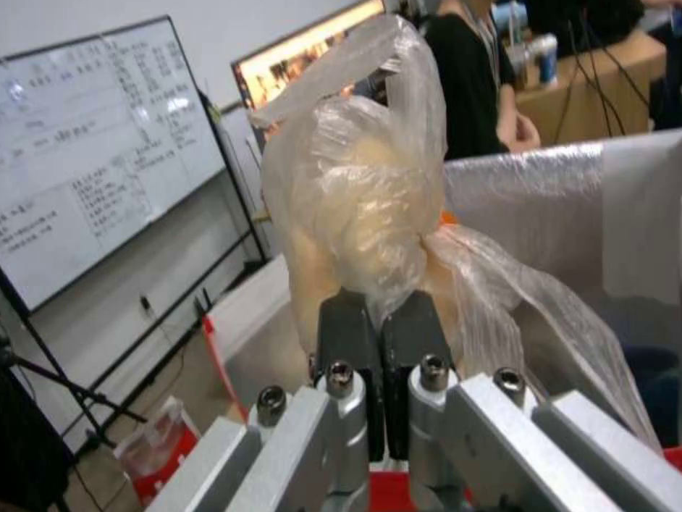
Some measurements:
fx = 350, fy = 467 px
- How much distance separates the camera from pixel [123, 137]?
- 2.15 m.
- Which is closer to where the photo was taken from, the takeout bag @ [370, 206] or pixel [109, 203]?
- The takeout bag @ [370, 206].
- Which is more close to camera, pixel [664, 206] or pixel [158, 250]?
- Pixel [664, 206].
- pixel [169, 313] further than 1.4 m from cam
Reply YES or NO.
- YES.
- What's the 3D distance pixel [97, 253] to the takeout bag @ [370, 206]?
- 2.35 m.
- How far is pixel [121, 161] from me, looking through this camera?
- 2.14 m.
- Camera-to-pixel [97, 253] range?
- 2.01 m.
